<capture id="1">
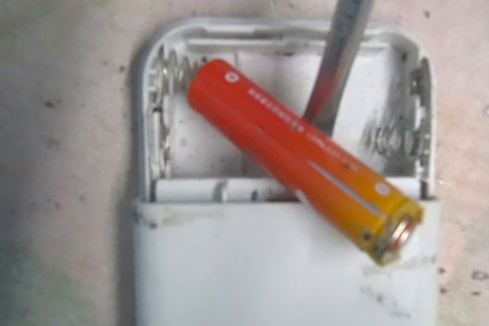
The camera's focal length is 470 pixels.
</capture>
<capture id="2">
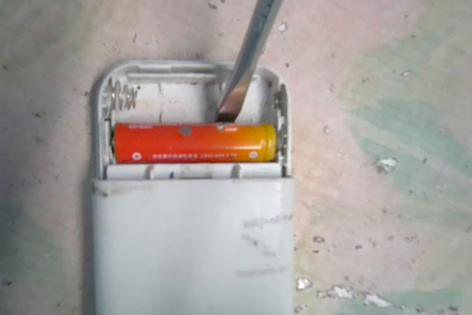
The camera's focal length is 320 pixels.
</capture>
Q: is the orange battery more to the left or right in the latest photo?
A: Left
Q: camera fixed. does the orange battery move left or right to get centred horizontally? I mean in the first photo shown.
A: Left
